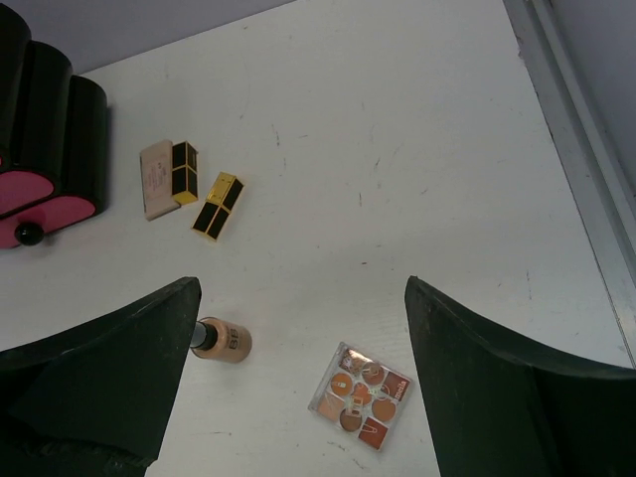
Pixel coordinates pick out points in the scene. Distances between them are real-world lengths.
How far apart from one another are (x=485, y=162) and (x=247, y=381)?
309 mm

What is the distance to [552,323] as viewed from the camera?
0.31 meters

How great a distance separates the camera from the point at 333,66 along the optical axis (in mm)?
474

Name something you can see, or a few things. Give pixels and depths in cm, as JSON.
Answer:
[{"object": "pump bottle", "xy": [224, 341], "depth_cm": 33.5}, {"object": "palette", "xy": [360, 409], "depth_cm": 32.8}]

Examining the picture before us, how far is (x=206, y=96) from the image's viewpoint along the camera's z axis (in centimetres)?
52.3

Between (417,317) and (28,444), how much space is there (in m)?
0.11

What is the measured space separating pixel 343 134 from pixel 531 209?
206mm

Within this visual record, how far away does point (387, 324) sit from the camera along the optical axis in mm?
348

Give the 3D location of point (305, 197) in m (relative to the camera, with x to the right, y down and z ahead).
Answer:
(-0.014, -0.051, 0.420)

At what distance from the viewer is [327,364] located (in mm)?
352

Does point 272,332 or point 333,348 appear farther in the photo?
point 272,332

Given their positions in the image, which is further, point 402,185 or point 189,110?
point 189,110

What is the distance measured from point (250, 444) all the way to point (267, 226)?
21.3cm

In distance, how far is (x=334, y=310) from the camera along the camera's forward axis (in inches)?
14.45

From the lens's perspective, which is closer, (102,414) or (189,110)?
(102,414)

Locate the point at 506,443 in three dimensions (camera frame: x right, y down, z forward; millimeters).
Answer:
(35, 37, 72)

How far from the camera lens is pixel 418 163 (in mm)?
394

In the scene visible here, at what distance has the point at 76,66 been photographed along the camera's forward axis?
0.61 metres
